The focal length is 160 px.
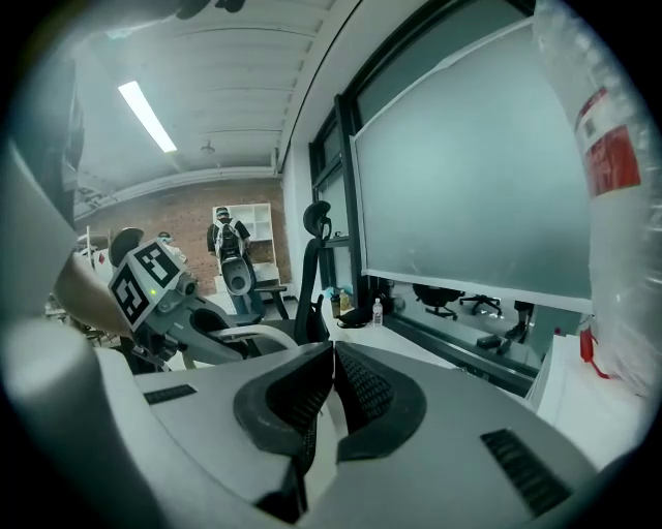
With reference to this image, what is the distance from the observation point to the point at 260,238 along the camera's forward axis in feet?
8.729

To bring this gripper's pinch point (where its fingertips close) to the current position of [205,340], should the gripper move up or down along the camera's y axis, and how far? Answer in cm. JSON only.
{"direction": "down", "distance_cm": 4.0}

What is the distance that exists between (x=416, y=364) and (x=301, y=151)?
8.731 feet

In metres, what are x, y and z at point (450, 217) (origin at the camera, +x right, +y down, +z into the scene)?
(0.576, -0.236, 0.659)

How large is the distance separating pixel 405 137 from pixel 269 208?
8.331 ft

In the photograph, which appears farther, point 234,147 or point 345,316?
point 234,147

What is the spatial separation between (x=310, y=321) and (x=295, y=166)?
2142 mm

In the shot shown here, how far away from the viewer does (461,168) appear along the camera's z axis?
0.546 m

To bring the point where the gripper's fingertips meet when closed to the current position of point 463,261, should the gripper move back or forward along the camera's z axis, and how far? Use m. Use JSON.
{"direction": "forward", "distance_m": 0.525}

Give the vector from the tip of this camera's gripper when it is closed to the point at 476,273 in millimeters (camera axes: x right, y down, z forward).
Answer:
(662, -13, 473)

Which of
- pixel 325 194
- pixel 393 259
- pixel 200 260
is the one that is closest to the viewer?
pixel 393 259

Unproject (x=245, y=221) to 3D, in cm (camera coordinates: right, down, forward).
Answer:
(-158.5, -76.9, 251.5)

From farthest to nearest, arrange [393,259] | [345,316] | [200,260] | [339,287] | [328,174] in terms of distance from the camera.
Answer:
[200,260], [339,287], [328,174], [345,316], [393,259]

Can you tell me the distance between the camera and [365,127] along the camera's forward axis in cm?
104.4

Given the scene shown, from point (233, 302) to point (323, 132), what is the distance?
2.670 meters

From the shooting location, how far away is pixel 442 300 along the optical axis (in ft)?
2.745

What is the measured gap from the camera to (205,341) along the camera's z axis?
0.486 feet

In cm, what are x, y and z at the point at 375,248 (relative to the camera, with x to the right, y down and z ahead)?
(33.1, -13.1, 123.2)

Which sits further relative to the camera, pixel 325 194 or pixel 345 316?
pixel 325 194

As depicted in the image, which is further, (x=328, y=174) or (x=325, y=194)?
(x=325, y=194)

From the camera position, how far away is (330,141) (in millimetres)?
1764

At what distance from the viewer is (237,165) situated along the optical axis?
253.5cm

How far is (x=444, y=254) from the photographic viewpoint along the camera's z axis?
0.724 meters

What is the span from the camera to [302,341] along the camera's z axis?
0.665 m

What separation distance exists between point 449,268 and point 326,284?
1736mm

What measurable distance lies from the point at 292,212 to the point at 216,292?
83.71 inches

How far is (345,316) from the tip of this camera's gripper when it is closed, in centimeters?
122.0
